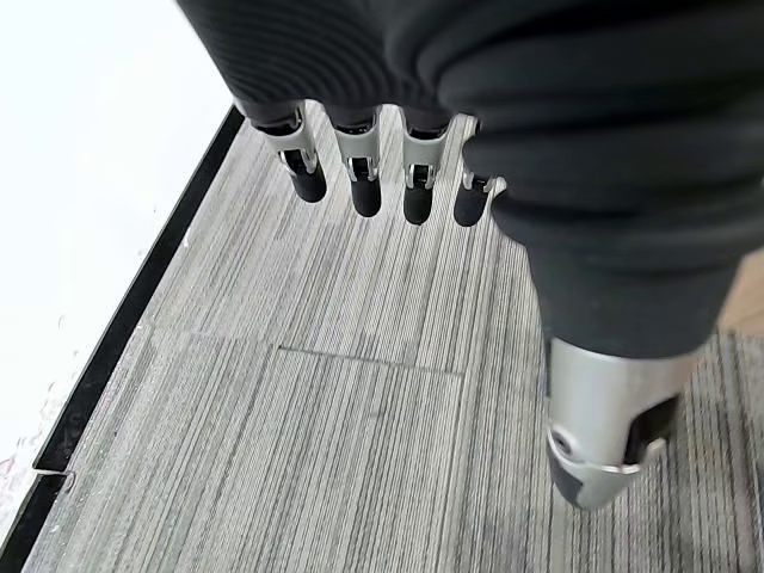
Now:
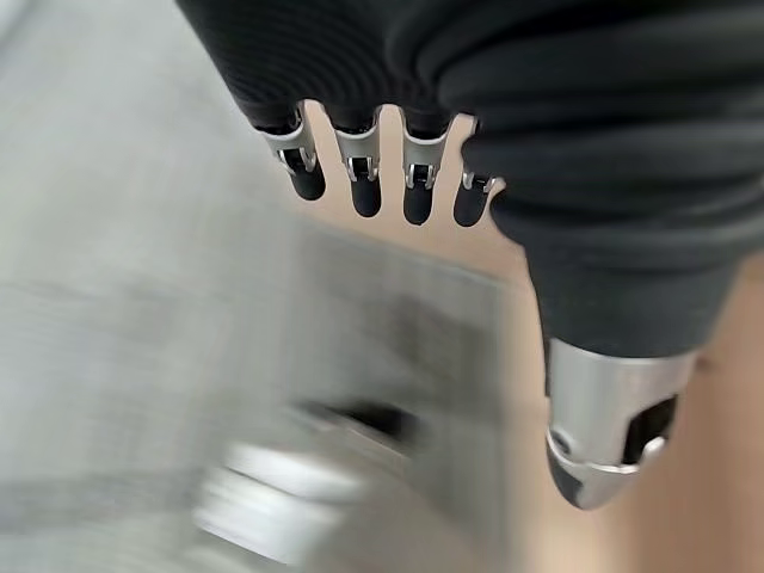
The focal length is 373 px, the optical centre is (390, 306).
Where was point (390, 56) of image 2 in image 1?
on the gripper
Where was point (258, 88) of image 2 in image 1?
on the gripper
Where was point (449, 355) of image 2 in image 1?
[699, 466]
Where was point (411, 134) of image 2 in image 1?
on the gripper
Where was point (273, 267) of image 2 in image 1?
[429, 309]
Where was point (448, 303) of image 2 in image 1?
[692, 381]
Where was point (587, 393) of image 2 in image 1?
on the gripper
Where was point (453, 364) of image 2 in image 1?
[706, 483]
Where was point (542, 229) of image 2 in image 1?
on the gripper
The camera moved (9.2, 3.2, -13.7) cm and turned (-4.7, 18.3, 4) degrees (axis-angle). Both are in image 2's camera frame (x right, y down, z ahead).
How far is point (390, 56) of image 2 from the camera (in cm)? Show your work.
Match in image 1: it moves with the camera, so can't triangulate
Estimated depth ~ 6.3 cm
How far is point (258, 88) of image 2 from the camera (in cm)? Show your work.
Match in image 1: it moves with the camera, so can't triangulate
Estimated depth ~ 8.2 cm
